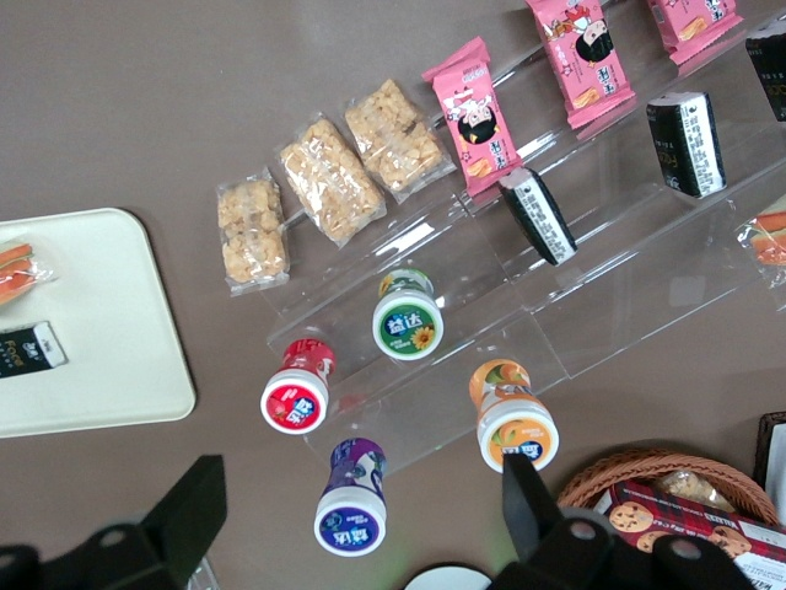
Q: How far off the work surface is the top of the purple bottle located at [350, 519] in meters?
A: 0.232 m
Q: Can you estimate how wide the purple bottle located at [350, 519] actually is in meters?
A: 0.048 m
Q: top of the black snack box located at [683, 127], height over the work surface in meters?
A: 0.143 m
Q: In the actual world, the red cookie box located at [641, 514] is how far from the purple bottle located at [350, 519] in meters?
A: 0.367 m
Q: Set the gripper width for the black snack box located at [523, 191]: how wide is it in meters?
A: 0.031 m
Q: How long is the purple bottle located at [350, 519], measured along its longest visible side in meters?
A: 0.094 m
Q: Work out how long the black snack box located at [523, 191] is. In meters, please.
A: 0.083 m
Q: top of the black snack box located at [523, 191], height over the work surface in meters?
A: 0.142 m
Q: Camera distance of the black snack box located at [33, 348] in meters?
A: 0.538 m
